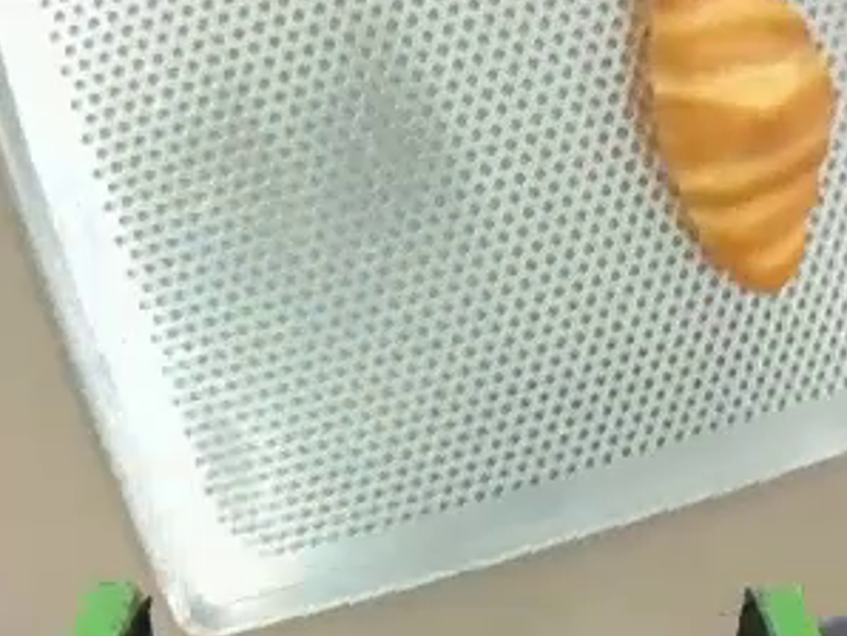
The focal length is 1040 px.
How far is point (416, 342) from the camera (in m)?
0.41
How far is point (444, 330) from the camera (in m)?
0.41
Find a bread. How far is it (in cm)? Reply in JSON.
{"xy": [740, 97], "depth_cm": 35.1}
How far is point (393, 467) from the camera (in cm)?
42.8
